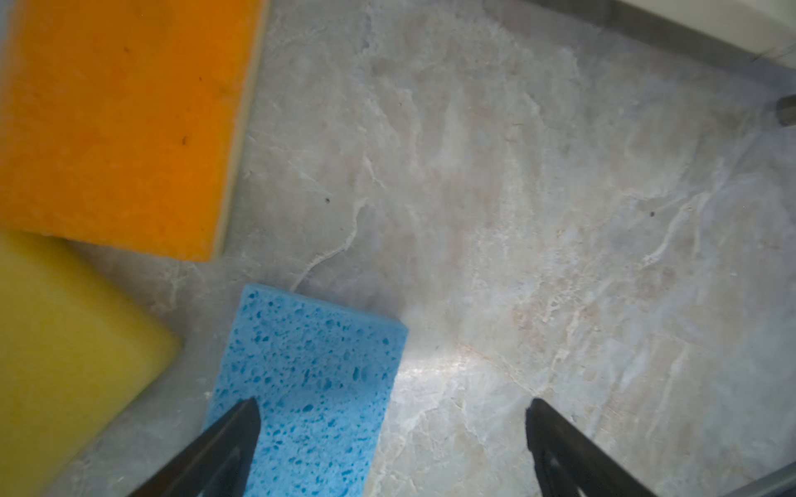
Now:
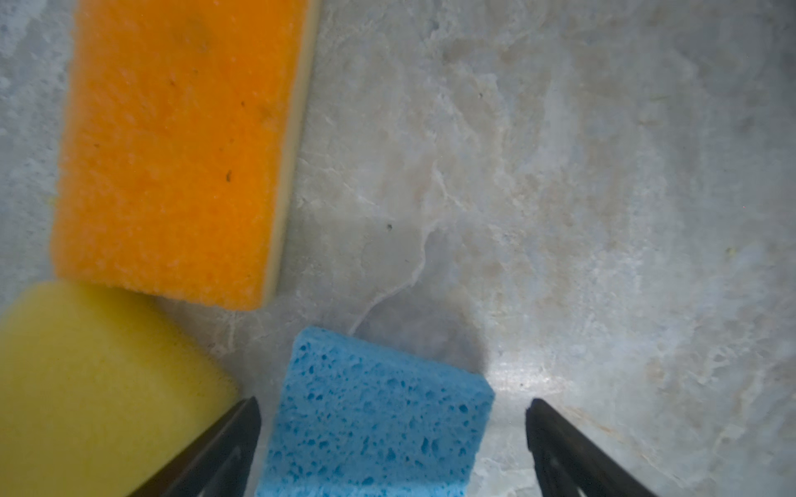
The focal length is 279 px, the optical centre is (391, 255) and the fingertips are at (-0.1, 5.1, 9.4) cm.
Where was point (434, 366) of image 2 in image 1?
[364, 313]
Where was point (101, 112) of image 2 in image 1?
[44, 64]
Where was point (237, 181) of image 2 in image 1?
[193, 146]
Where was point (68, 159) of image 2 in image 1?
[2, 105]
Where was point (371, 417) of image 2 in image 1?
[311, 353]
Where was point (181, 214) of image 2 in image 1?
[133, 170]
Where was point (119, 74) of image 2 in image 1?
[68, 31]
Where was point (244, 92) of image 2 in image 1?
[202, 70]
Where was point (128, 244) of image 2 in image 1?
[71, 194]
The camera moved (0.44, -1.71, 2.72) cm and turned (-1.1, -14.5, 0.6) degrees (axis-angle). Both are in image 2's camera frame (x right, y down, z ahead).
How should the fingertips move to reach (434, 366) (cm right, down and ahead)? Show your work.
Match in image 1: (364, 313)
Lens distortion: small
With the camera's turn undone = (364, 313) rotated by (1.1, 14.5, -0.6) degrees = (436, 308)
Disparity in y = 308 - 366 = -58 px
Pixels from centre = 308 - 255 = 53 px
Depth = (focal length · move down - pixels from centre · move ahead) / disparity = (279 · (-1.71) - 53 · 2.72) / (-58) = (-477.09 - 144.16) / (-58) = -621.25 / (-58) = 10.7 cm
Right of the camera ≈ 1.7 cm
Down from the camera ≈ 4.0 cm
From the fingertips = (right, down, depth) - fingertips = (1.7, 4.0, 10.7) - (-0.1, 5.1, 9.4) = (1.8, -1.1, 1.3) cm
Between the fingers? no
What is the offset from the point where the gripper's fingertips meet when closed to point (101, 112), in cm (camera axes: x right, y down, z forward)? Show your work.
Match in image 1: (44, 64)
Lens distortion: small
With the camera's turn undone = (44, 64) rotated by (1.1, 14.5, -0.6) degrees = (179, 102)
Disparity in x = 179 - 101 = 78 px
Pixels from centre = 179 - 391 = -212 px
Depth = (focal length · move right - pixels from centre · move ahead) / disparity = (279 · 0.44 - (-212) · 2.72) / 78 = (122.76 - (-576.64)) / 78 = 699.4 / 78 = 9.0 cm
Right of the camera ≈ -9.3 cm
Down from the camera ≈ -4.3 cm
From the fingertips = (right, down, depth) - fingertips = (-9.3, -4.3, 9.0) - (-0.1, 5.1, 9.4) = (-9.2, -9.4, -0.4) cm
Between the fingers? no
